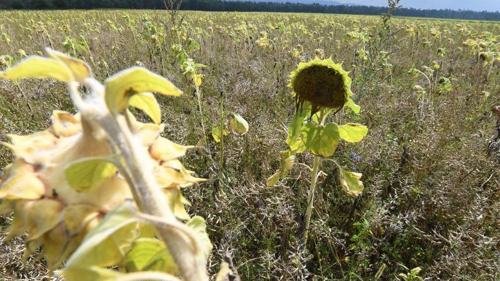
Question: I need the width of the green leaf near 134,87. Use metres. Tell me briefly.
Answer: Looks like 0.039 m.

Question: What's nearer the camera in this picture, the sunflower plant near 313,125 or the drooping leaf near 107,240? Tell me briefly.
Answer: The drooping leaf, I think.

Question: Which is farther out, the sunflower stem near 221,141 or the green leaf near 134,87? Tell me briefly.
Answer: The sunflower stem is further.

